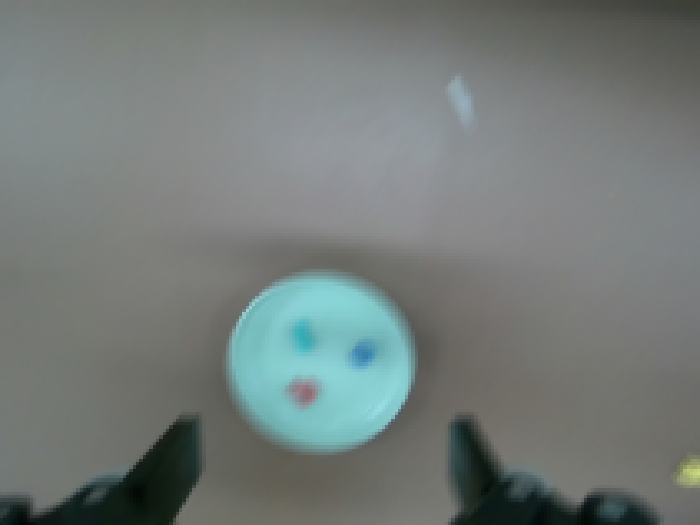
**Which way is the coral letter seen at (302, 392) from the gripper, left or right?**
Left.

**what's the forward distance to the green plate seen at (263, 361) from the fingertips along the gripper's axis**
Approx. 302 mm.

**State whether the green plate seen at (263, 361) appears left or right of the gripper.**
Left.

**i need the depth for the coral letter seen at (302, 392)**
Approx. 475 mm.

